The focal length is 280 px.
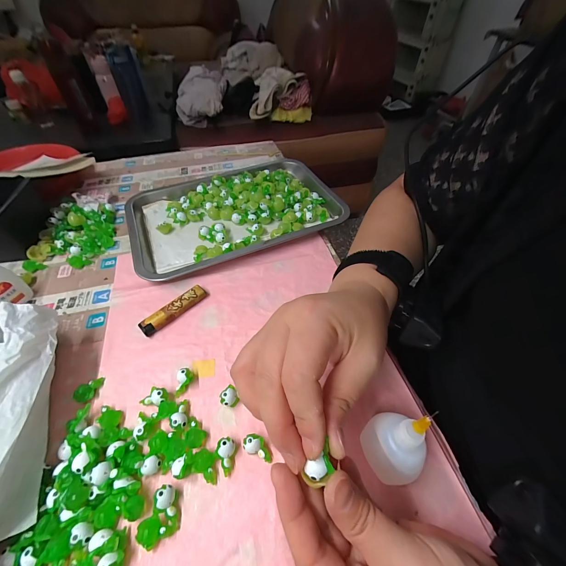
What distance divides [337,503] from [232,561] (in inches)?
4.38

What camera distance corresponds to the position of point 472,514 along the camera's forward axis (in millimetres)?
206

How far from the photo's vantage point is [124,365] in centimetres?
28.6

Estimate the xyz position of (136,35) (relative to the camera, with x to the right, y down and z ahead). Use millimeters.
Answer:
(-626, -1056, 1180)

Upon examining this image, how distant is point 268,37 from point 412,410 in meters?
1.284

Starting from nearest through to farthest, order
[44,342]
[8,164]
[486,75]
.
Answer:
[44,342], [8,164], [486,75]

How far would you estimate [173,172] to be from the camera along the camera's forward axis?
522mm

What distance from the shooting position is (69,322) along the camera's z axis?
32.0 cm

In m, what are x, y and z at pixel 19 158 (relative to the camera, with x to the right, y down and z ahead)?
(-0.491, -0.232, 0.516)

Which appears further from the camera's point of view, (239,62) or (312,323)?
(239,62)

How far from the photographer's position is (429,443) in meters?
0.238

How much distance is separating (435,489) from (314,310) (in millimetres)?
184

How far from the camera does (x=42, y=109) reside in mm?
1027

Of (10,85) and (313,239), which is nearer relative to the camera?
(313,239)

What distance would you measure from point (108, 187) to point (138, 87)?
2.251ft

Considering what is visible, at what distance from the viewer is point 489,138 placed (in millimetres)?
223

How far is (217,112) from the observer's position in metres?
0.929

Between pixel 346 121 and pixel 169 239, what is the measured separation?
900 millimetres

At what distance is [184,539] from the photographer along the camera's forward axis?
7.80 inches

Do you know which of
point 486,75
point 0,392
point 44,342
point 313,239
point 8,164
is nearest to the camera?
point 0,392

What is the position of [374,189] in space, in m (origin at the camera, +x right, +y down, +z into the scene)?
(0.507, -0.517, 1.529)

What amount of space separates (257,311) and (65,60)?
42.53 inches

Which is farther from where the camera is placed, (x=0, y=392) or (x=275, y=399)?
(x=0, y=392)
